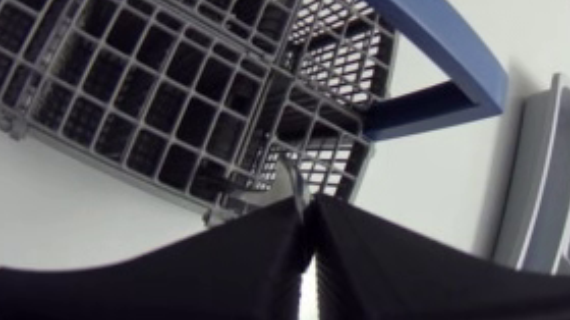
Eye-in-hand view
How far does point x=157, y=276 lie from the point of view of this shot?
Depth: 5.3 centimeters.
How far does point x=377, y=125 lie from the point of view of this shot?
Depth: 22.2 centimeters.
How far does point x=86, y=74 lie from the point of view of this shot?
Depth: 16.6 centimeters.
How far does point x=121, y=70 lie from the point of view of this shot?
Depth: 18.0 centimeters.
